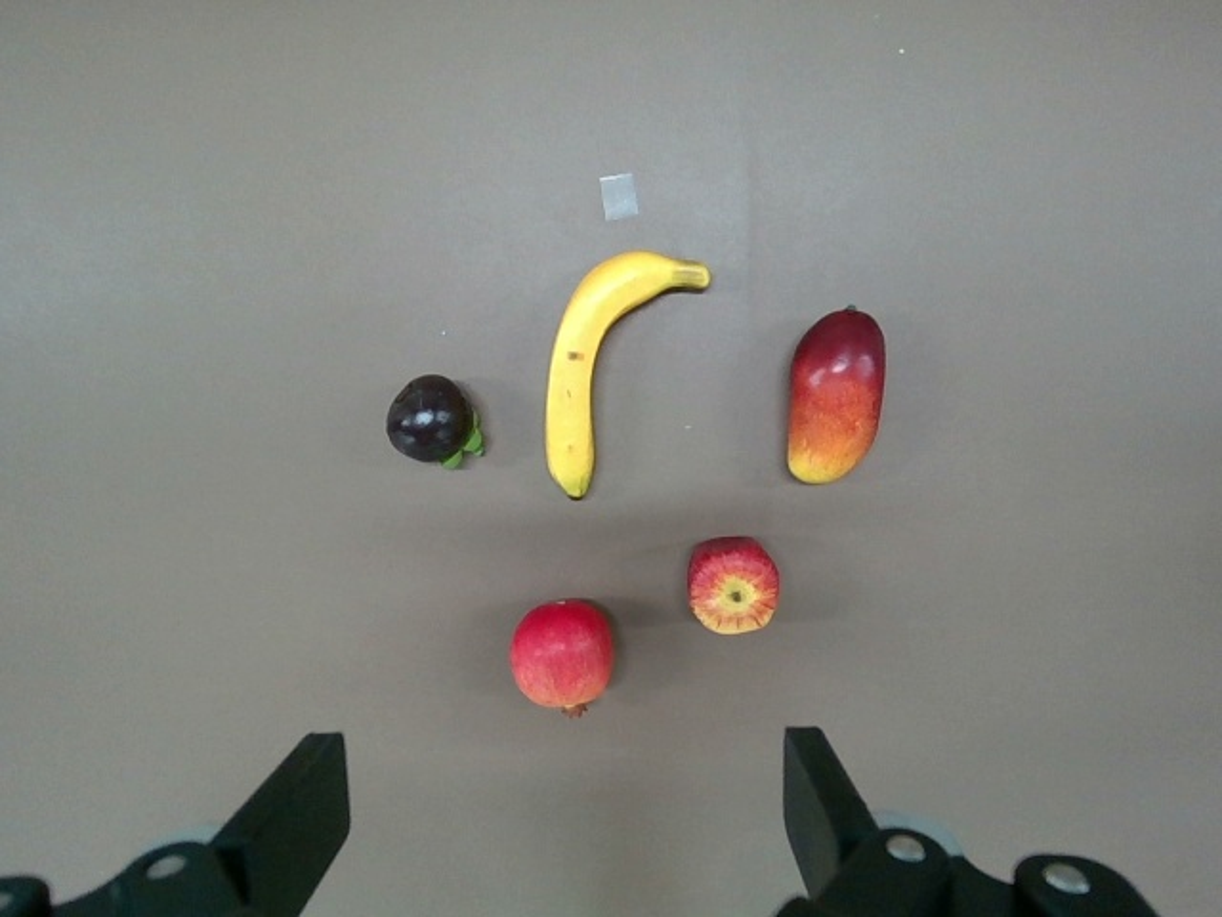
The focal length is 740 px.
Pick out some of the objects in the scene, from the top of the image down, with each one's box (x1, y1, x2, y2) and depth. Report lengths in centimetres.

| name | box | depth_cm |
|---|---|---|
| yellow banana | [544, 250, 710, 499] | 50.4 |
| red apple | [789, 306, 886, 483] | 48.3 |
| red apple | [687, 537, 779, 634] | 51.1 |
| red pomegranate | [510, 598, 615, 718] | 52.0 |

